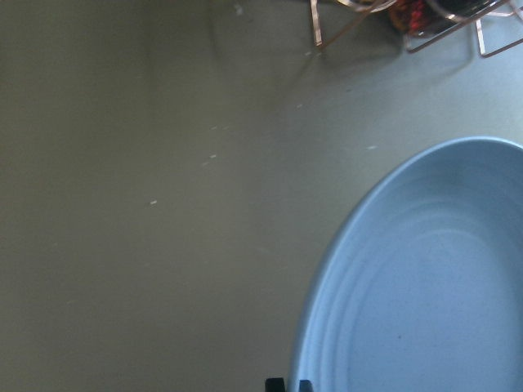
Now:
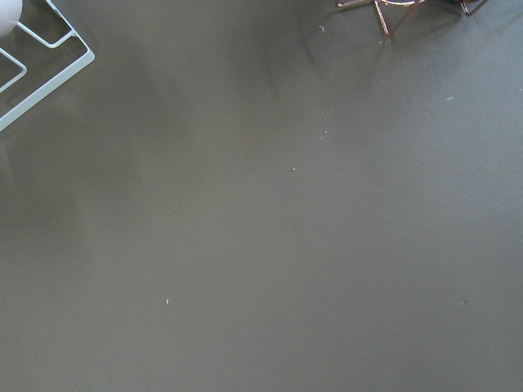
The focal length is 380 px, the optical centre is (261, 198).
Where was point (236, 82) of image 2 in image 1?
[93, 46]
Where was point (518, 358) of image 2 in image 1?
out of view
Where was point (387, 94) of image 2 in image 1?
[303, 123]
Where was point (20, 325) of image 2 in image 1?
out of view
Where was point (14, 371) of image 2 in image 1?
out of view
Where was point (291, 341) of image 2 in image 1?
out of view
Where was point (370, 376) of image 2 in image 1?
out of view
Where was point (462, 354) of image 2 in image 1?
out of view
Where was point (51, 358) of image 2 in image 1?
out of view
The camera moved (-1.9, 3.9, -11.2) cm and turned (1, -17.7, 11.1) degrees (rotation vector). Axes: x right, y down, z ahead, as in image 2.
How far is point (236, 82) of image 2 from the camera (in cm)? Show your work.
Same point in image 1: (93, 46)
Lens distortion: small
Corrected for the turn = (93, 46) rotated by (-1, 17.7, -11.1) degrees = (198, 88)
Disparity in x = 198 − 236 = -38 px
Pixels from centre = 198 − 261 = -63 px
Depth = (focal length × move right − pixels from centre × move ahead) ÷ disparity = (380 × (-1.9) − (-63) × (-11.2)) ÷ (-38) = (-722 − 705.6) ÷ (-38) = -1427.6 ÷ (-38) = 37.6 cm
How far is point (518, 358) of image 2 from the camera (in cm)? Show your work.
Same point in image 1: out of view, so can't triangulate
Estimated depth ≈ 36.3 cm
